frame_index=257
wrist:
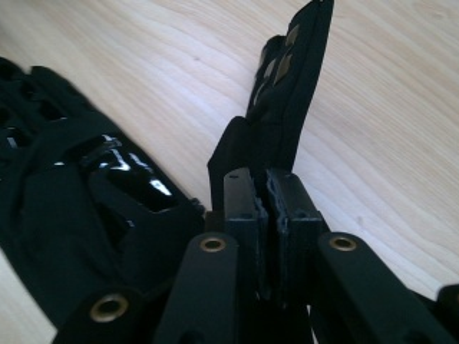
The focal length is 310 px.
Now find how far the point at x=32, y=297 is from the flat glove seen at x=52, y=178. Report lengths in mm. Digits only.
68
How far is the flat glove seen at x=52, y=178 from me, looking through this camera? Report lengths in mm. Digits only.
187
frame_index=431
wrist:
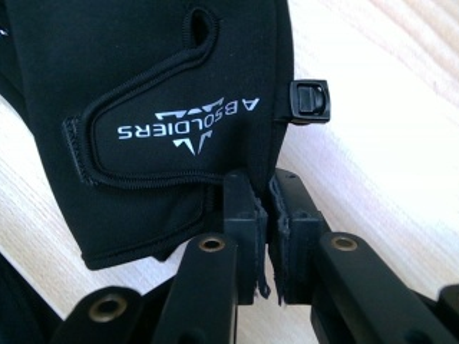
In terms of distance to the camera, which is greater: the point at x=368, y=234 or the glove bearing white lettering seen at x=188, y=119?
point at x=368, y=234
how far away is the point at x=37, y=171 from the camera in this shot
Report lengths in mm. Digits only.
162
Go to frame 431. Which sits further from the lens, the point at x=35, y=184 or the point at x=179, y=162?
point at x=35, y=184
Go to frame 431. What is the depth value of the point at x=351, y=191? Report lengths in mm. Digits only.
160
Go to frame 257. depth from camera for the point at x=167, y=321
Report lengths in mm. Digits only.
50
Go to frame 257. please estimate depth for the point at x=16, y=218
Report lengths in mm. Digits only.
180
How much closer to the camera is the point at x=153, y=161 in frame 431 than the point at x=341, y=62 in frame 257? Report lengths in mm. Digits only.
152
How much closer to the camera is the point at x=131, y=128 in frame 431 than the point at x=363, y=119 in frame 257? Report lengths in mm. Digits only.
137
